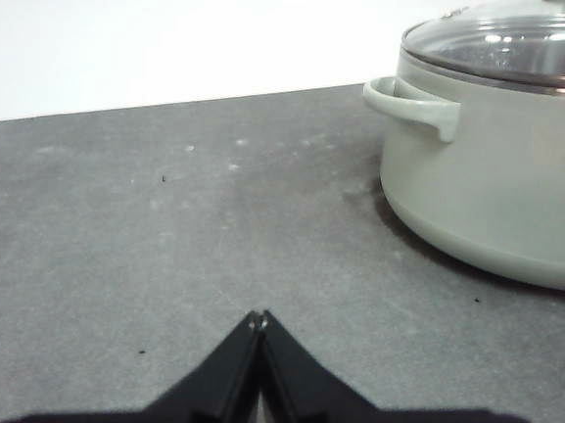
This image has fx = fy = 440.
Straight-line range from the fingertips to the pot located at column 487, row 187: 21 cm.
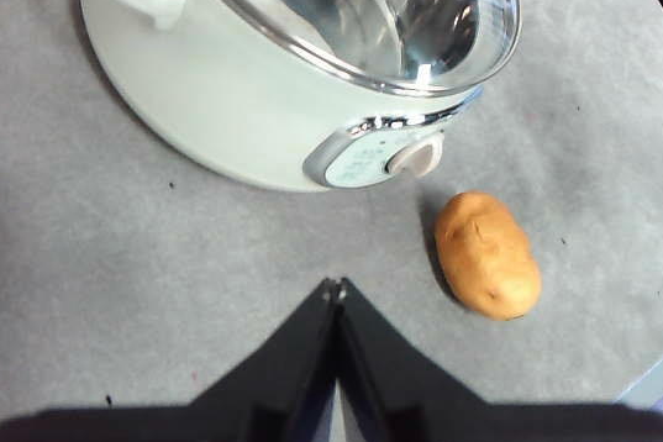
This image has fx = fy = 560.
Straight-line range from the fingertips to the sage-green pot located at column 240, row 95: 17 cm.
